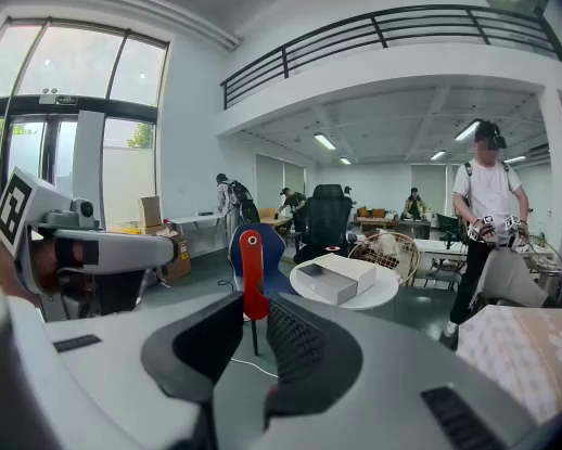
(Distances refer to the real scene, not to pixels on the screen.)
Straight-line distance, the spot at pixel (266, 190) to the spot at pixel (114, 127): 3.84 m.
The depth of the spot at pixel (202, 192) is 2.87 m.
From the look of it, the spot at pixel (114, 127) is 1.63 m from the camera.
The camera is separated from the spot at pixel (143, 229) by 1.87 m.
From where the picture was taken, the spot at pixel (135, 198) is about 2.14 m away.
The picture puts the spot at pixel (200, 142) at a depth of 2.69 m.
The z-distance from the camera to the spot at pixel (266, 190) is 4.59 m.
